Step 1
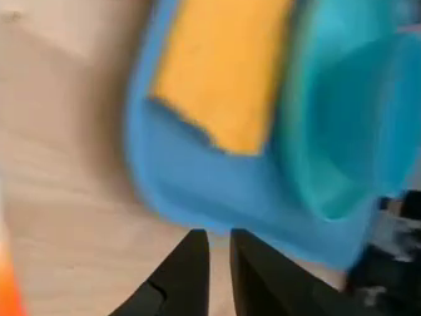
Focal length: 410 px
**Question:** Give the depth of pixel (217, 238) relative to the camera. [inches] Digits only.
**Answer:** 14.5

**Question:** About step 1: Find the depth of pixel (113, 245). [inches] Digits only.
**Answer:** 10.7

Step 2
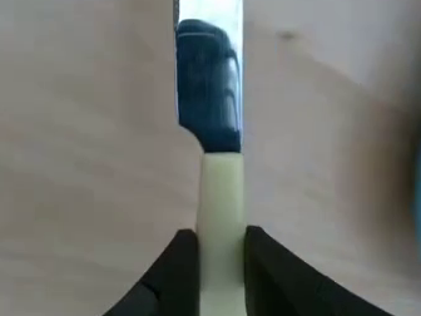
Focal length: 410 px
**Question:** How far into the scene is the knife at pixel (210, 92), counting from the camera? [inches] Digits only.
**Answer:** 3.8

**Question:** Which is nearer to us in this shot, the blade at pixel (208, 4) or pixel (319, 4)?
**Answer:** blade at pixel (208, 4)

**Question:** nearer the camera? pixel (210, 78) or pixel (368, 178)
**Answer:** pixel (210, 78)

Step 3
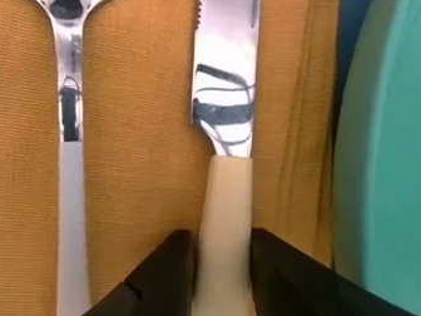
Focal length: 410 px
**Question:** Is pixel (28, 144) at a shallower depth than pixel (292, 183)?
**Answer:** yes

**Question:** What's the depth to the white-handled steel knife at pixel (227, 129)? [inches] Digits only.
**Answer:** 3.8

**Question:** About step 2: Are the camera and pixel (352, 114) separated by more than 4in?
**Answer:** yes

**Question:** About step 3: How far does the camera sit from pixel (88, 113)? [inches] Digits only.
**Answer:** 3.5

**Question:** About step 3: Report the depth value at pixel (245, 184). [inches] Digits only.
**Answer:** 3.9

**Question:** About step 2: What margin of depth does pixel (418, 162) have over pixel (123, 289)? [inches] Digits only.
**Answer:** 2.0

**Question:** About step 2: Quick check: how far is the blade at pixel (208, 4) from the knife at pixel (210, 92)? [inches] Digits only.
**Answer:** 0.8

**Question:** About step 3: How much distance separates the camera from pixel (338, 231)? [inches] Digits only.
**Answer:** 4.1

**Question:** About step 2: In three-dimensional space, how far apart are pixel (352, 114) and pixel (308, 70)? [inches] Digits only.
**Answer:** 1.1

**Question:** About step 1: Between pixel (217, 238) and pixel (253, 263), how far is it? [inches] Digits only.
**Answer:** 11.4

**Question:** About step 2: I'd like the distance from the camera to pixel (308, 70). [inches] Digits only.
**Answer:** 6.4

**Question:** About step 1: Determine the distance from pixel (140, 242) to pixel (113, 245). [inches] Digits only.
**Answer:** 1.1

